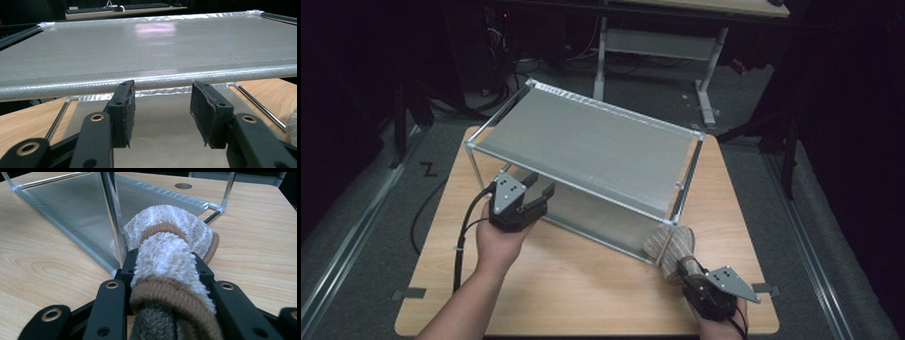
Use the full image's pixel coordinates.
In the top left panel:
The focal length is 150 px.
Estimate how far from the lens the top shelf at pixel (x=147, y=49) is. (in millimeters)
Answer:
About 212 mm.
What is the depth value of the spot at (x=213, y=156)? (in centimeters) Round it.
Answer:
About 26 cm.
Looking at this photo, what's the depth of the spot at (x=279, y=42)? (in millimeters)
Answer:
About 211 mm.
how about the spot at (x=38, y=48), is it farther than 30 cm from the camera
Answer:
No.
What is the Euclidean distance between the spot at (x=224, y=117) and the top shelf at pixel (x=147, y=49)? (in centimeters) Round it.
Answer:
About 16 cm.
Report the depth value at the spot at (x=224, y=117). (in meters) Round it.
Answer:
About 0.07 m.
